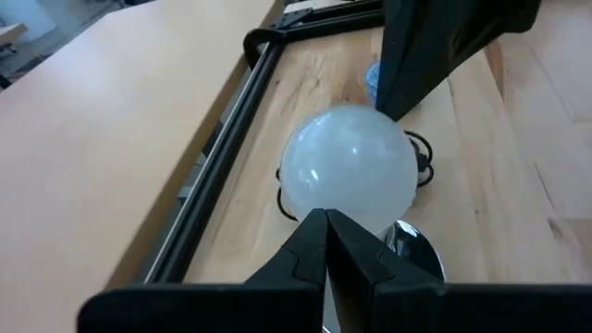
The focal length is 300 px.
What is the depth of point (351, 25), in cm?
47.4
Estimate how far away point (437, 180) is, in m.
0.260
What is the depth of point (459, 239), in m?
0.223
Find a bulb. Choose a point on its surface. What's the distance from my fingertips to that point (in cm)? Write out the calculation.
Where the fingertips would meet: at (326, 222), depth: about 11.0 cm
Bulb: at (350, 166), depth: about 12.1 cm
Forward = object depth - fingertip depth = 12.1 - 11.0 = 1.1 cm
Right of the fingertips: about 1.1 cm
Down from the fingertips: about -2.0 cm
Total distance = sqrt(forward^2 + right^2 + down^2) = sqrt(1.1^2 + 1.1^2 + (-2.0)^2) = 2.5 cm
